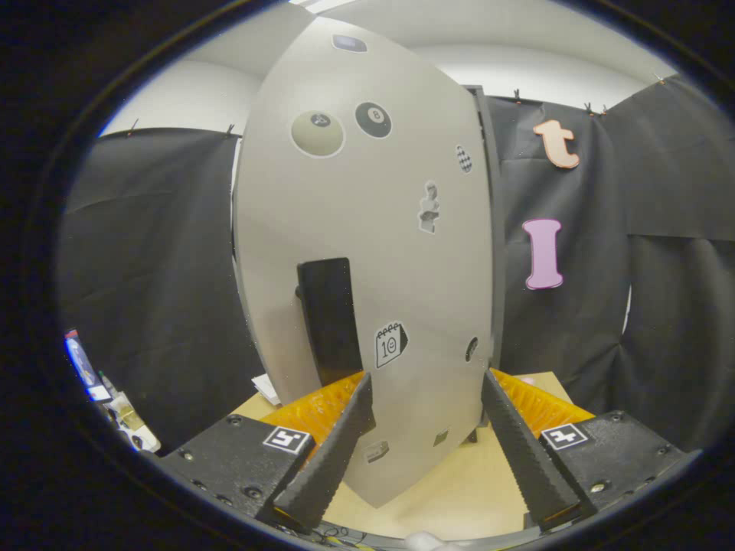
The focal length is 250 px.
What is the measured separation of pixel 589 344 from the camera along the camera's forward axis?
73.2cm

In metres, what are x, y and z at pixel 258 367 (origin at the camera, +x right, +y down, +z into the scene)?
(-0.620, 0.555, 1.157)

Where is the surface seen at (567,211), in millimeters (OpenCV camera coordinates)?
(789, -311, 720)

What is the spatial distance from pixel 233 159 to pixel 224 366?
1.23 metres

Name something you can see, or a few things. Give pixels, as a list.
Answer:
- black rectangular handle (328, 318)
- shoe cabinet (372, 253)
- light wooden table (457, 490)

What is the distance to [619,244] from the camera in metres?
0.62

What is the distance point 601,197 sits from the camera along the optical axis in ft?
2.07

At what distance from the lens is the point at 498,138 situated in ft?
2.58

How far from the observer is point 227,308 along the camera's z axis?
3.507 feet

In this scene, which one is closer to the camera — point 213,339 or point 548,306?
point 548,306

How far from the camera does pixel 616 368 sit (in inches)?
24.03

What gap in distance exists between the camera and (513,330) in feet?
2.89

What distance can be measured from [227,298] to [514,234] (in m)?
1.33

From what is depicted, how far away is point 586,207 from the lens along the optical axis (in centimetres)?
67.8

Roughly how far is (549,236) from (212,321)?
1.55 metres

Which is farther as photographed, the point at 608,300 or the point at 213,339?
the point at 213,339

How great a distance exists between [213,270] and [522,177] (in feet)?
4.76

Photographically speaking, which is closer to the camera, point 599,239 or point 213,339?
point 599,239
